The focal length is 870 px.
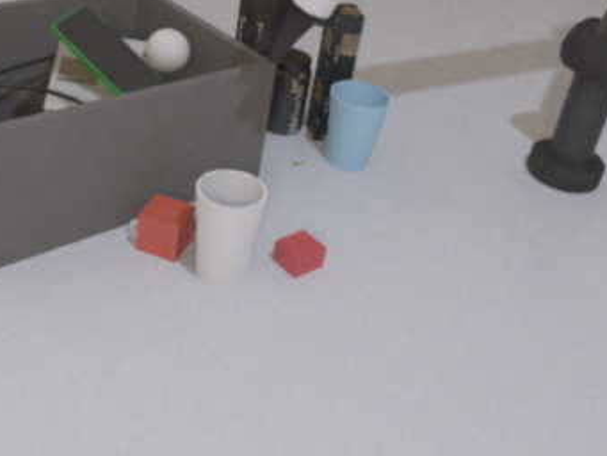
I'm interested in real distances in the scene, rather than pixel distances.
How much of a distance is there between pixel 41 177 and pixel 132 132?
0.115 meters

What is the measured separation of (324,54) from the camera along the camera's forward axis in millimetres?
1202

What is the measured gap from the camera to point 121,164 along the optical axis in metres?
0.963

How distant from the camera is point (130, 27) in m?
1.229

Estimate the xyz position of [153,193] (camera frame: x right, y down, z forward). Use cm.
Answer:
(-17.9, -4.1, 102.4)

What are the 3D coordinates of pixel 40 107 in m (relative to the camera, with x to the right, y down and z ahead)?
(-0.373, -0.169, 1.193)

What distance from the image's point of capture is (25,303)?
0.882 m

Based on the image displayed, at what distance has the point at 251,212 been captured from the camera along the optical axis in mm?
895

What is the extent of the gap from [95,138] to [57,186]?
0.065 metres

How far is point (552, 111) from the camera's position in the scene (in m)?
1.480

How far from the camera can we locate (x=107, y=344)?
2.806 ft

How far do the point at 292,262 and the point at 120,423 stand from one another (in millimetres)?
287

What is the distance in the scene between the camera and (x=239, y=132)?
1.074 metres

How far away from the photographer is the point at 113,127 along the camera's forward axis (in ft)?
3.034

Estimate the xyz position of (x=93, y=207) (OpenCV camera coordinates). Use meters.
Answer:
(-0.238, -0.023, 0.968)
